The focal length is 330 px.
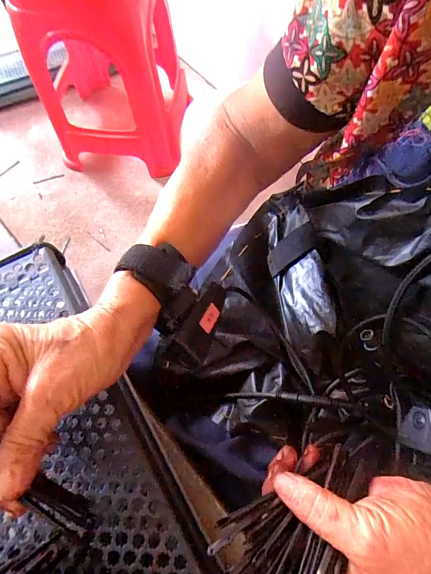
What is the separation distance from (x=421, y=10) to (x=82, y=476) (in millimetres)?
322

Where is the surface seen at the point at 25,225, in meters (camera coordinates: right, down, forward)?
(-0.597, -0.189, 1.057)

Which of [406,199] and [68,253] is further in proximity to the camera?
[68,253]

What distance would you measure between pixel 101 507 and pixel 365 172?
0.942 ft

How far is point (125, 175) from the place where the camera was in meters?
1.152

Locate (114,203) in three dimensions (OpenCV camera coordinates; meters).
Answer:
(-0.329, -0.270, 1.107)

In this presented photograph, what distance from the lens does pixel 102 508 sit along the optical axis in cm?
20.7

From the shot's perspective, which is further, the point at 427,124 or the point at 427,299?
the point at 427,299

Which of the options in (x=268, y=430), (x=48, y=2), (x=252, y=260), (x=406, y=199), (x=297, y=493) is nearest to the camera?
(x=297, y=493)

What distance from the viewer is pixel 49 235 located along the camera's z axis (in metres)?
1.046

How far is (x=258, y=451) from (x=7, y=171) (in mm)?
1226

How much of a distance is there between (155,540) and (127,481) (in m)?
0.040

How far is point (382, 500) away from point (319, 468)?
0.140 feet

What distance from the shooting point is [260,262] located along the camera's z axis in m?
0.397

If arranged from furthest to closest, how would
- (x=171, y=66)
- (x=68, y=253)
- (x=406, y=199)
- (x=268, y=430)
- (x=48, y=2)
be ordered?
(x=171, y=66)
(x=68, y=253)
(x=48, y=2)
(x=268, y=430)
(x=406, y=199)

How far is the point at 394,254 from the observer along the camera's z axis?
0.756ft

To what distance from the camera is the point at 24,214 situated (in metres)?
1.065

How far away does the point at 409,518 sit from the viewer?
0.551ft

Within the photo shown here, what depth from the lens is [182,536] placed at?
0.665 ft

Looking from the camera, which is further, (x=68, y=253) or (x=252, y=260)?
(x=68, y=253)

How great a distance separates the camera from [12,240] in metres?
0.402

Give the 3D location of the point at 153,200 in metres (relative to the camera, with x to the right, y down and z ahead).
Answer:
(-0.204, -0.279, 1.109)

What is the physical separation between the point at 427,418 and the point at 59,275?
293 millimetres
